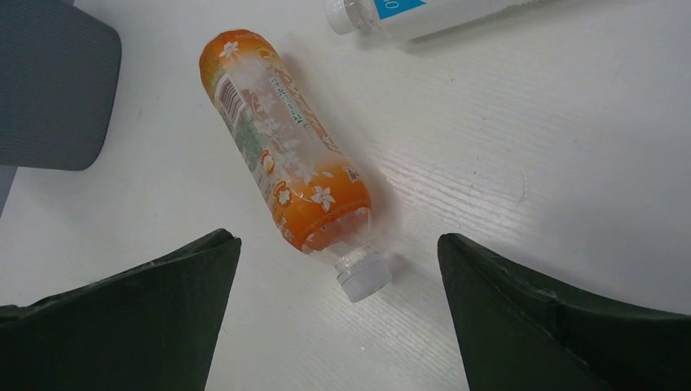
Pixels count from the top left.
required lateral move for the orange bottle at (281, 155) - left
fingertip approach offset of the orange bottle at (281, 155) - 3.1 inches
